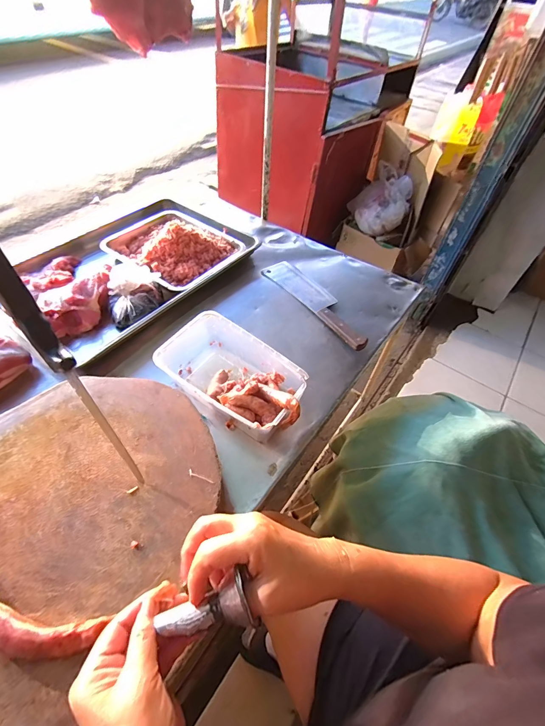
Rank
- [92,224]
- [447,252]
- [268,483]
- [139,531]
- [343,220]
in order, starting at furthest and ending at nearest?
[92,224], [343,220], [447,252], [268,483], [139,531]

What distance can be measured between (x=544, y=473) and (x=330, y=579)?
0.570 m

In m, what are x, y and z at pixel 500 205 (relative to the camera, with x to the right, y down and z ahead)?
(1.035, -0.715, 1.507)

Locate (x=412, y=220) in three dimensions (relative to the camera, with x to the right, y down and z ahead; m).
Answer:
(0.674, -0.684, 1.595)

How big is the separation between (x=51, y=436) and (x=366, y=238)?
164.8 cm

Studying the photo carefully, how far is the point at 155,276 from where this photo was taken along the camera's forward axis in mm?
757

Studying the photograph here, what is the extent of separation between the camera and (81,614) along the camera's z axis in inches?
13.12

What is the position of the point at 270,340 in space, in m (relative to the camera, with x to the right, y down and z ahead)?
(-0.004, -0.049, 0.718)

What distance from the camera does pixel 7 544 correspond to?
0.373 meters

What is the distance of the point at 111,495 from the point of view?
1.359ft

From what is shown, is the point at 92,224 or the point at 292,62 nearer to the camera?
the point at 292,62

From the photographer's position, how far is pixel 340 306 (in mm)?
818

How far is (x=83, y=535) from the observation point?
0.383 m

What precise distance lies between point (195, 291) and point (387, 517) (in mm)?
619

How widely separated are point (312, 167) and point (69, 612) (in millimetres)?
1648

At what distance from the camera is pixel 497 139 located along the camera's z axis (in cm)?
118.9

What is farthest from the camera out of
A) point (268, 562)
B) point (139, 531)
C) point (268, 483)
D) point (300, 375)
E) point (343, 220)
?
point (343, 220)

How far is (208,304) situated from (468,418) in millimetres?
611

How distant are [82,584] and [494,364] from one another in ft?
5.329

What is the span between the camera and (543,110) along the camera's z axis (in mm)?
1030

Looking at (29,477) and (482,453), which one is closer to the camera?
(29,477)

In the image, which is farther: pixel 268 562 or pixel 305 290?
pixel 305 290

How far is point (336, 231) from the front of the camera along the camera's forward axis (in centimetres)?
180.7
